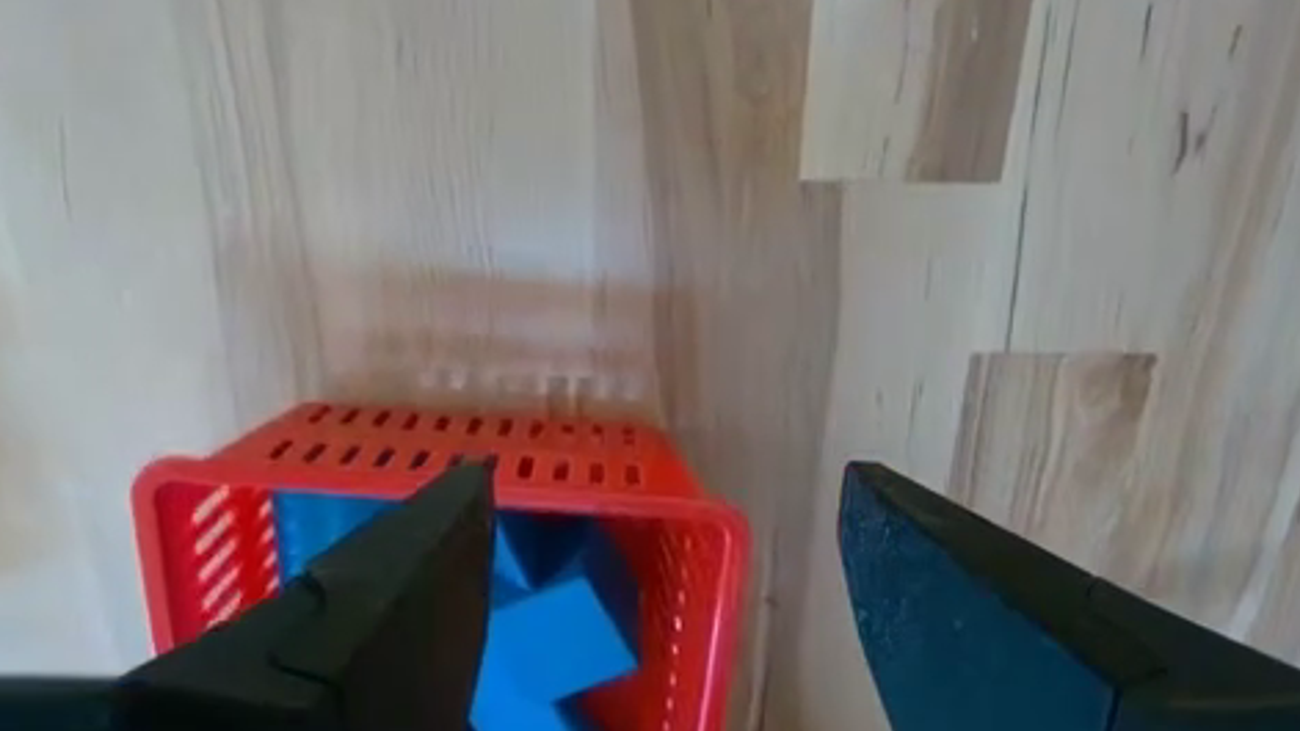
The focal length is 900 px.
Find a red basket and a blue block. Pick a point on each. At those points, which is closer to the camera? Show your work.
Red basket: pixel (578, 467), depth ~ 18.8 cm
Blue block: pixel (558, 646), depth ~ 20.9 cm
Depths: 18.8 < 20.9
Closer: red basket
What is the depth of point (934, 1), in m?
0.186
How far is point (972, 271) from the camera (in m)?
0.210
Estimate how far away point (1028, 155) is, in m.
0.199
